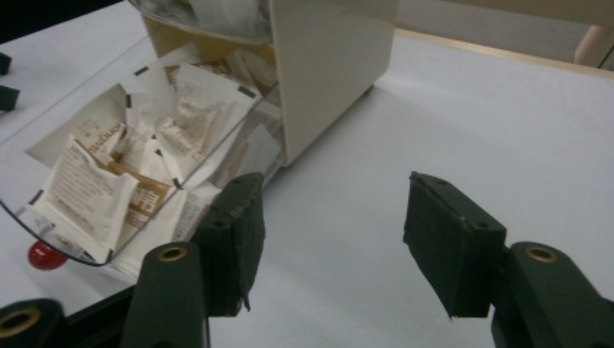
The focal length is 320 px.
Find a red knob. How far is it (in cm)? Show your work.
Location: (45, 255)
Endpoints: (28, 249), (58, 266)
Span in pixels = √((58 - 28)² + (266 - 249)²) = 34 px
Physical span ≈ 1.6 cm
Depth = focal length · physical span / span in pixels = 320 · 1.6 / 34 = 15.1 cm
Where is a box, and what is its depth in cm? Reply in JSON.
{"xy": [326, 65], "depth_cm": 20.3}
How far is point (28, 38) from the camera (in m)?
0.42
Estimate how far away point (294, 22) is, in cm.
15.9
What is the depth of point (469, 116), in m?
0.28
